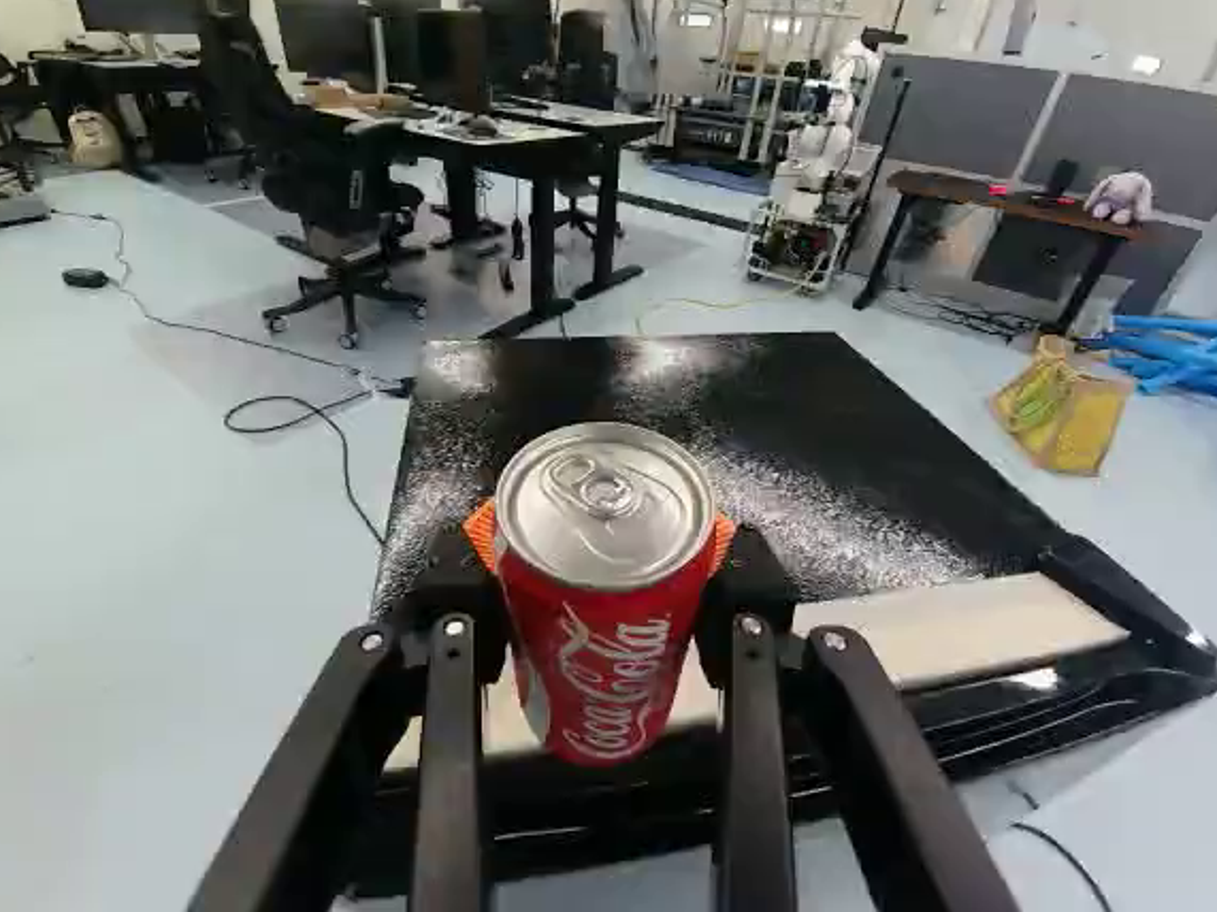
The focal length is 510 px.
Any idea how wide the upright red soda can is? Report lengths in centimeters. 5.1
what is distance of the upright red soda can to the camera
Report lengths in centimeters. 13.7
